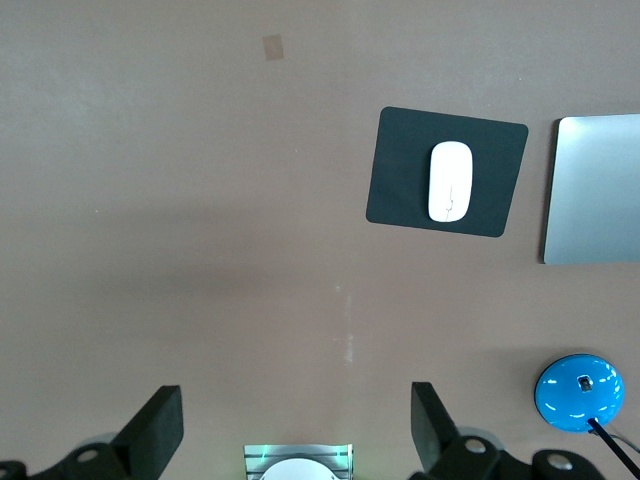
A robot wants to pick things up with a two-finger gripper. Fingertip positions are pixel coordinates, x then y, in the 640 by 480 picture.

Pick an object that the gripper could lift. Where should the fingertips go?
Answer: [[420, 181], [474, 181]]

